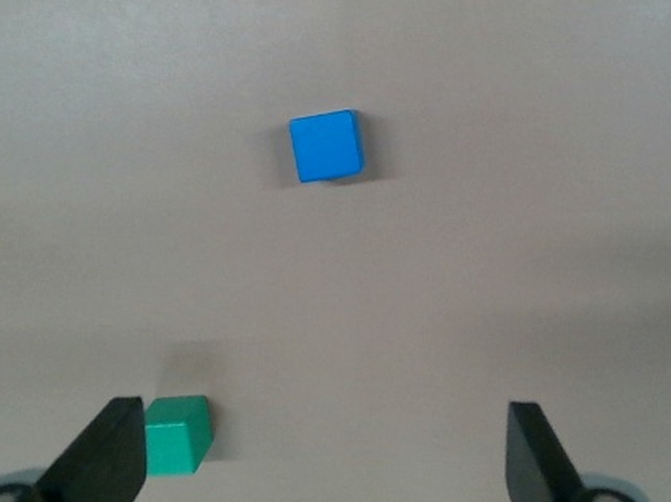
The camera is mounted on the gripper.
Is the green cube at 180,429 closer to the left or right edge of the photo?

Left

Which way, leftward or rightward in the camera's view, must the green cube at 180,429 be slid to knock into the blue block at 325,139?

Rightward

